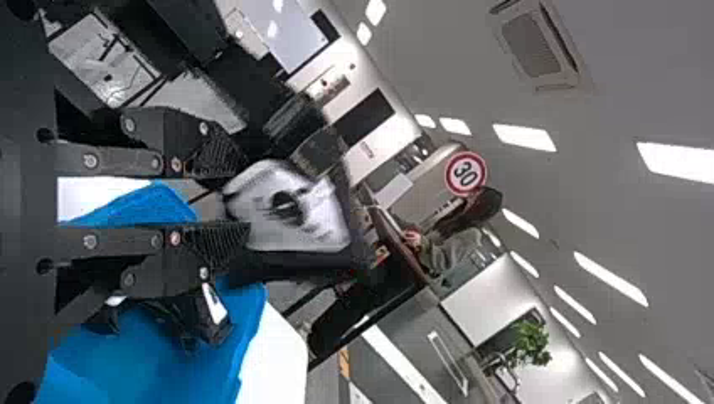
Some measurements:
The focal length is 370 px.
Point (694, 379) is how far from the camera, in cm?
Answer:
401.2 cm
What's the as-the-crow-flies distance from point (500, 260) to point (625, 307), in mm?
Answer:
3112 mm
